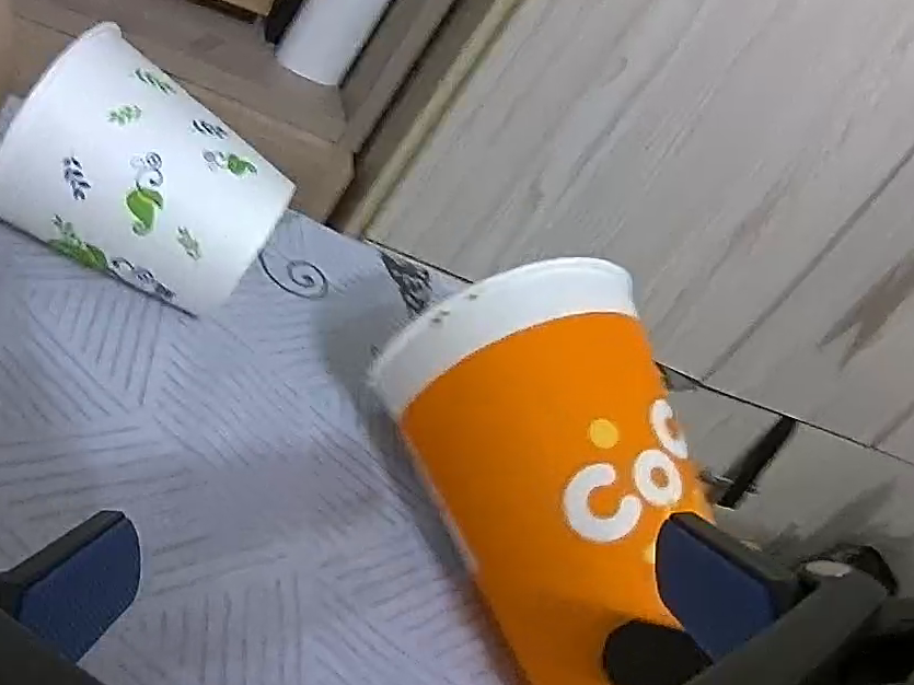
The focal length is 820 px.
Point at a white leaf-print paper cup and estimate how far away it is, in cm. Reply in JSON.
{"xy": [115, 164], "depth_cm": 21.6}
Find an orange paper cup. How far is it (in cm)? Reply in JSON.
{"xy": [529, 406], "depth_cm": 21.4}
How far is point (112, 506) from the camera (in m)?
0.197
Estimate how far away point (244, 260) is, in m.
0.234
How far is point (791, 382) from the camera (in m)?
0.797
